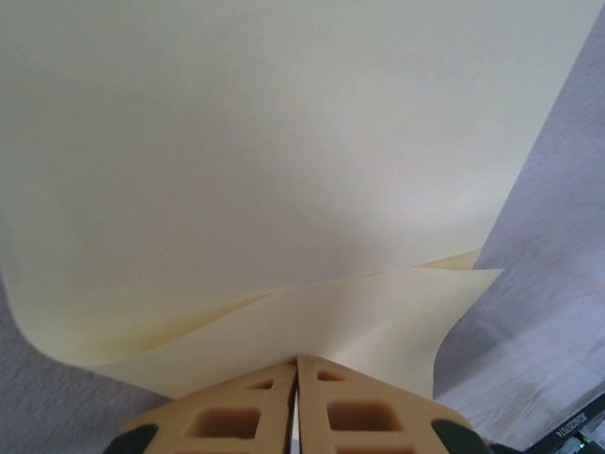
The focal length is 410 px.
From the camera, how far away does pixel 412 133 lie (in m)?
0.073

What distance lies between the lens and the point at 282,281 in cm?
7.6

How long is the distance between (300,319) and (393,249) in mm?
25

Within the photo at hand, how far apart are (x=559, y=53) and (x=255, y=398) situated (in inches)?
3.53

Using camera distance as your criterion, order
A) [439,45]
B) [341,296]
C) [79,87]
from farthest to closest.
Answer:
1. [341,296]
2. [439,45]
3. [79,87]

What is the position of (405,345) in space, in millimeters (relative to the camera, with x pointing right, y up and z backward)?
(29, -34, -117)

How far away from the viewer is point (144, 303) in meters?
0.062

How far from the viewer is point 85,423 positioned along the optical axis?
6.7cm

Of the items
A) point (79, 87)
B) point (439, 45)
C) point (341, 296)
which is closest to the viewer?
point (79, 87)

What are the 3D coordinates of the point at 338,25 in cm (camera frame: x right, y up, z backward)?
(0.5, 2.7, -5.4)

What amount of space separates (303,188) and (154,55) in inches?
1.22

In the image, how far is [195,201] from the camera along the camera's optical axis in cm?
5.7

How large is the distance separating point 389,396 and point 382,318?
3.2cm

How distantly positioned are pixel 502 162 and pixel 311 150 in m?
0.053

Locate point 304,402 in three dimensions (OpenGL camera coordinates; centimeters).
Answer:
(0.0, -3.0, -7.0)

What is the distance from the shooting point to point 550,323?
0.182 meters

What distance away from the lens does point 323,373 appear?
0.083 metres

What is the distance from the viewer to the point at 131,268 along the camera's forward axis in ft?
0.188

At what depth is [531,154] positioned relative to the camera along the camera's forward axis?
9.8 centimetres

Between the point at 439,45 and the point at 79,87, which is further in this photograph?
the point at 439,45

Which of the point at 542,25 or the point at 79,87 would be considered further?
the point at 542,25
